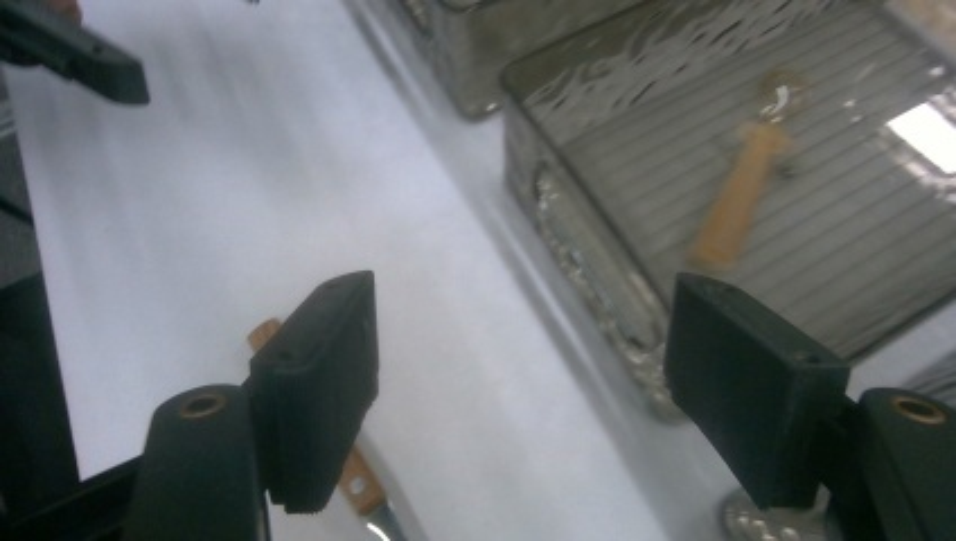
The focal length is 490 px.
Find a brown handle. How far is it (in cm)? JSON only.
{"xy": [722, 237], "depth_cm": 23.2}
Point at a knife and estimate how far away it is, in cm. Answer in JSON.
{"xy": [359, 485], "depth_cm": 20.0}
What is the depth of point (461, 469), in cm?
21.3
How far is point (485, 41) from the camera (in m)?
0.222
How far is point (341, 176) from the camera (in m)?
0.267
